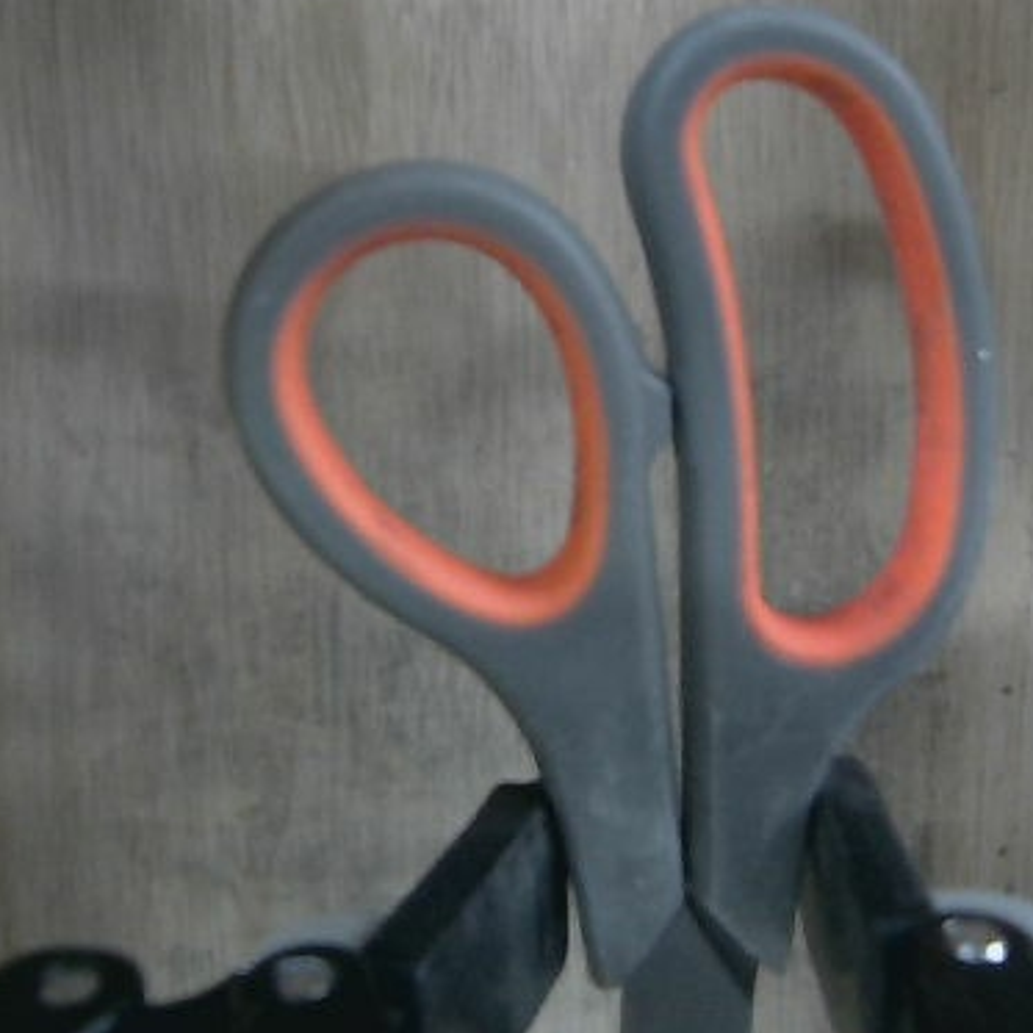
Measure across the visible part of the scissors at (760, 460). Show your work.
True span: about 6.9 cm
Edge pixels: (464, 657), (986, 312)
Span in the image = sqrt((986 - 464)^2 + (657 - 312)^2) = 626 px
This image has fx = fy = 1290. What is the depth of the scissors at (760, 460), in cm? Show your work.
Distance from the camera = focal length * true span / span in the image = 1290 * 6.9 / 626 = 14.2 cm
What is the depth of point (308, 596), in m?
0.187
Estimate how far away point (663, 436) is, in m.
0.134
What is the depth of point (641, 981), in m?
0.137
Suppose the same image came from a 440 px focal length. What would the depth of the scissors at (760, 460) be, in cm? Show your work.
Distance from the camera = focal length * true span / span in the image = 440 * 6.9 / 626 = 4.8 cm
